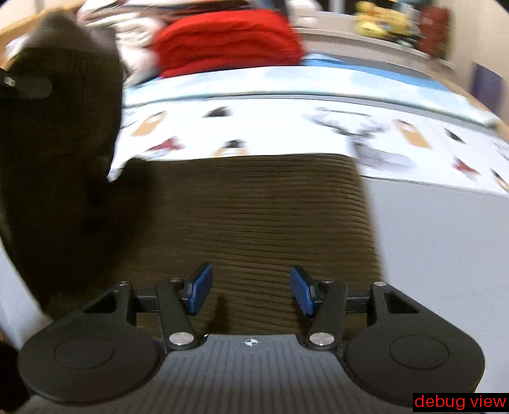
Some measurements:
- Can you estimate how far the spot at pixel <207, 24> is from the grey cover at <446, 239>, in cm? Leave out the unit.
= 88.5
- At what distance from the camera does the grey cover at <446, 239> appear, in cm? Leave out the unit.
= 23.0
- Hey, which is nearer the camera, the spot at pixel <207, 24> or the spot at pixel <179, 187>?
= spot at pixel <179, 187>
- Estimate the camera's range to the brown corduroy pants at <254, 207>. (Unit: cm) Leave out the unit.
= 22.2
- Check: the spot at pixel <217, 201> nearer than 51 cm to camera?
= Yes
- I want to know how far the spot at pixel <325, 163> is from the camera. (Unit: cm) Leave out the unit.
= 23.0
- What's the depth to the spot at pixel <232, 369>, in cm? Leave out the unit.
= 4.7
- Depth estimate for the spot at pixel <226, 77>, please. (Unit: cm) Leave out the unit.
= 69.4
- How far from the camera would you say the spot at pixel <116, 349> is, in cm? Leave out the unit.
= 4.7
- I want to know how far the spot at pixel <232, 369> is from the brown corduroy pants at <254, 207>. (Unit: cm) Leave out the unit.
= 18.1
